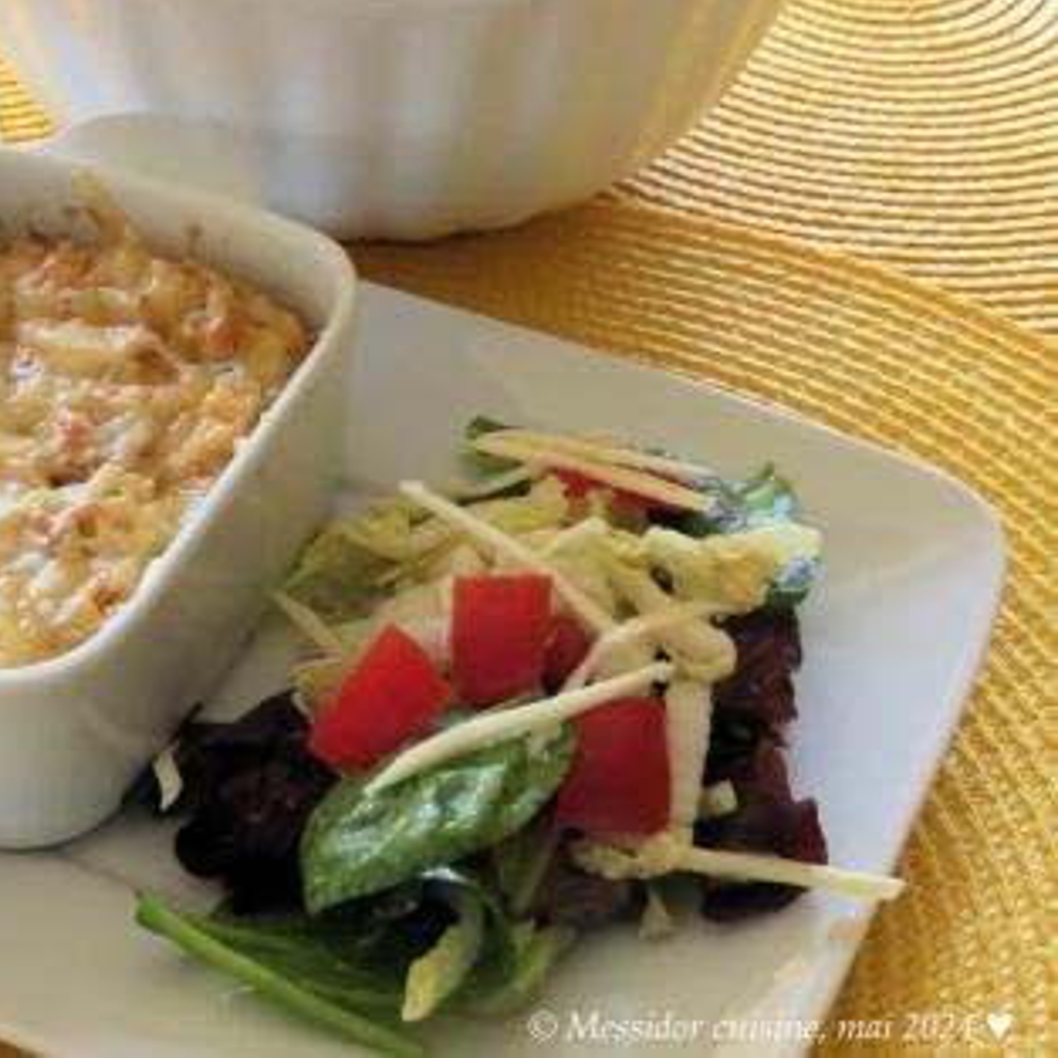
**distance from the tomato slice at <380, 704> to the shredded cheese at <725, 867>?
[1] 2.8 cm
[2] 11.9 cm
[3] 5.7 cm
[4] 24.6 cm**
3

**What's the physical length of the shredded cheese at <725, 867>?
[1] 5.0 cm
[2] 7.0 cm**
1

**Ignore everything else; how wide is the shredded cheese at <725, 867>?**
0.4 cm

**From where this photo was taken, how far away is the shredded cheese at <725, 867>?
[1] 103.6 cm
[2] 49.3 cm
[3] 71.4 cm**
2

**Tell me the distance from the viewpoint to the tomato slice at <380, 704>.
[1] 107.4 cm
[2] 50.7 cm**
2

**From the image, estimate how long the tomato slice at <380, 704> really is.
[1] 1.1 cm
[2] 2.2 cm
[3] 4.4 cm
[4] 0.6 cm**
2

